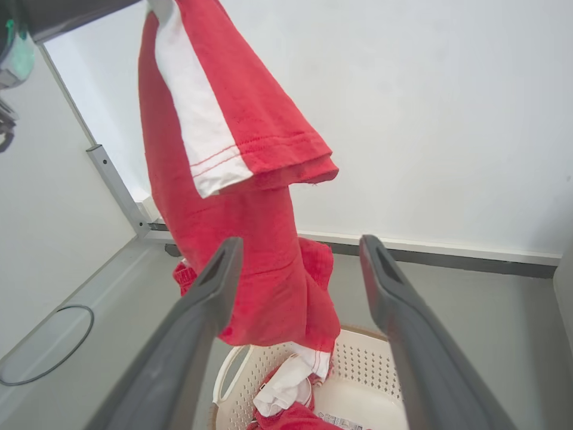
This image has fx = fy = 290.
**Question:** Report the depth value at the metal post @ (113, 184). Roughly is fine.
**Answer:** 89 cm

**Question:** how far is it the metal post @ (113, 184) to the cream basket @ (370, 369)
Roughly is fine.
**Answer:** 84 cm

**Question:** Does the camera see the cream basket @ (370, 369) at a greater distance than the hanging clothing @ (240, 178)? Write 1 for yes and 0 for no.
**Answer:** 1

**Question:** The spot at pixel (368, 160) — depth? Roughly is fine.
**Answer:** 64 cm

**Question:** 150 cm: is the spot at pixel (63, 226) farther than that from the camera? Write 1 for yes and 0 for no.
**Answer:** 0

